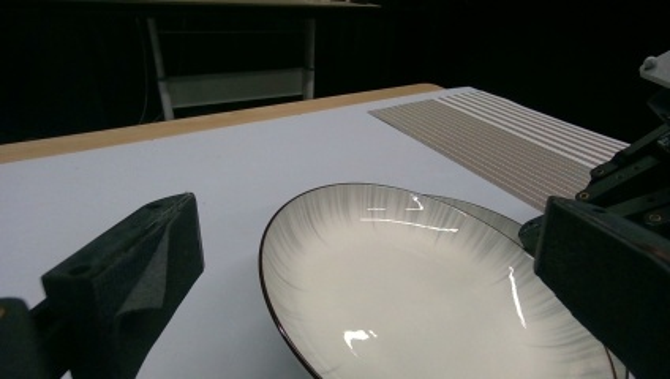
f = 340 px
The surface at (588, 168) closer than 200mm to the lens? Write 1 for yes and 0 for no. 0
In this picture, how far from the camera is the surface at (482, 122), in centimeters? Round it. ~53cm
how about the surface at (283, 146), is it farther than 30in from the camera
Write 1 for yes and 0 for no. 0
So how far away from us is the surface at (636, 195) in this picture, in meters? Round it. ~0.21m
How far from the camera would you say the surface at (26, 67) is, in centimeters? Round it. ~128cm
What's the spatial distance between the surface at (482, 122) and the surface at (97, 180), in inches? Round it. ~20in
